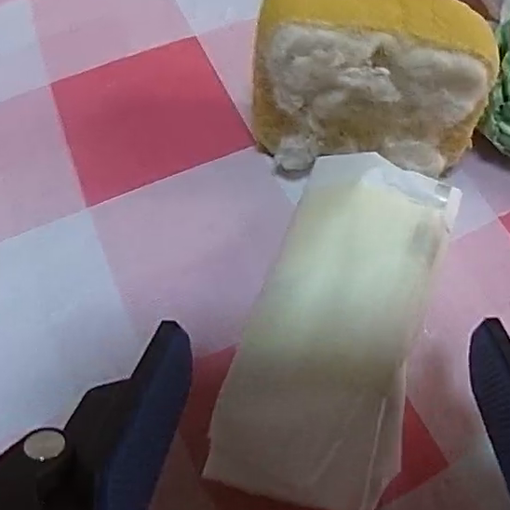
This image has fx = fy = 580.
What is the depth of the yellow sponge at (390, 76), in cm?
15.0
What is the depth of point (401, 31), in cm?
14.0
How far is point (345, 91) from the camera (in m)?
0.15
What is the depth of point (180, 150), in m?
0.18
